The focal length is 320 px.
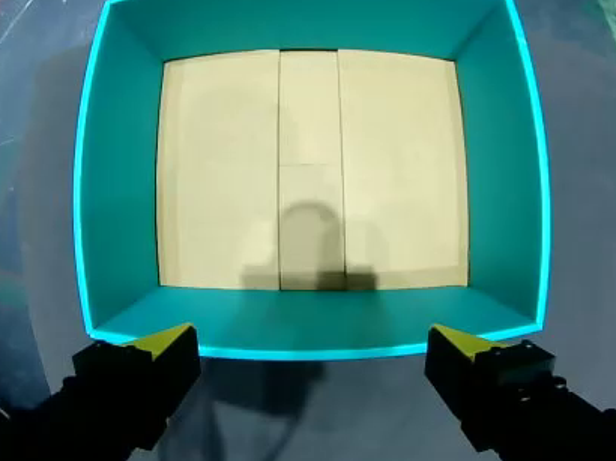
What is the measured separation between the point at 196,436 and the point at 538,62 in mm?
717

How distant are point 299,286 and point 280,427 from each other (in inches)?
7.83

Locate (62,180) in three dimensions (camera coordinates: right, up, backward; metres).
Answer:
(-0.344, 0.064, -0.343)

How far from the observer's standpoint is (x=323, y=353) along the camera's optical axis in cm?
20.3

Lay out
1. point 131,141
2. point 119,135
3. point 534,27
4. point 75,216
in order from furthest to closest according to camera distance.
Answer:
point 534,27
point 131,141
point 119,135
point 75,216

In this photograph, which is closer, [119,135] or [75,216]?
[75,216]

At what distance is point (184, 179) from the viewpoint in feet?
1.092

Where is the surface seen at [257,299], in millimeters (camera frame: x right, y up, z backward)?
(-50, -68, -306)

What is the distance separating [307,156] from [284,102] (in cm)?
6.6

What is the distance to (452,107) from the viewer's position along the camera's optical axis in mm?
321

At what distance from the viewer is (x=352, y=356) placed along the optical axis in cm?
20.3

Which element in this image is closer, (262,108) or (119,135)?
(119,135)

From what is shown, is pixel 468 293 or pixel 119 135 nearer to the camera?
pixel 119 135

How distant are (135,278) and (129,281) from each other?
0.012 meters

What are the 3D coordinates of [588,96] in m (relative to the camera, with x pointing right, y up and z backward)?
(0.432, 0.203, -0.314)

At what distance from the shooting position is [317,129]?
32.6 centimetres

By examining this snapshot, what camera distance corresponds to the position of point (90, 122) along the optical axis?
0.208 m

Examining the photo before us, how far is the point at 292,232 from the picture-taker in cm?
33.3

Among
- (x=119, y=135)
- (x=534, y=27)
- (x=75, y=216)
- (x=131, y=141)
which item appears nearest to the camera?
(x=75, y=216)

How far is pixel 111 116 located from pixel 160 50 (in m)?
0.117

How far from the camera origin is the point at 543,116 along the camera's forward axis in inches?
12.63

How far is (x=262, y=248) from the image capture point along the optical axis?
13.16 inches
